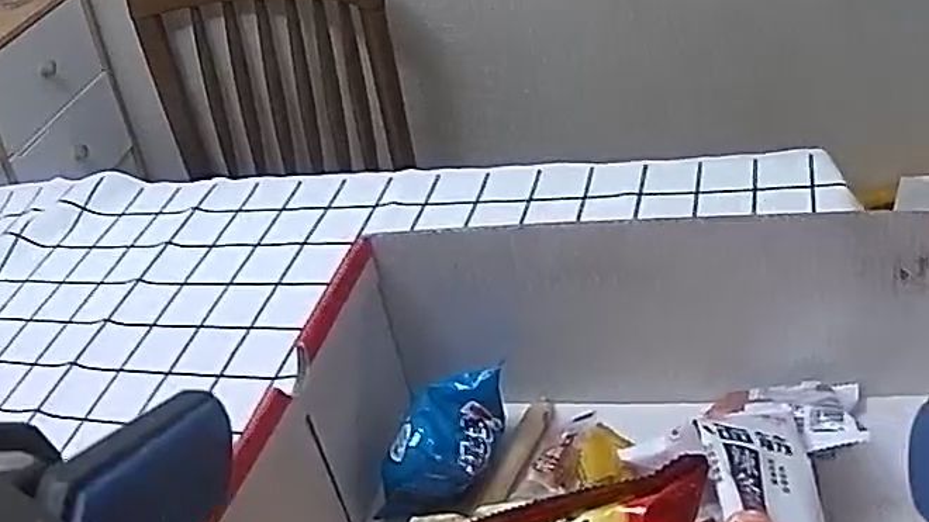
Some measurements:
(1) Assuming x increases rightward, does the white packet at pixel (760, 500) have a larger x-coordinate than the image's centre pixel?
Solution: yes
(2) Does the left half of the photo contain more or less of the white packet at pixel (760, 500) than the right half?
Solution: less
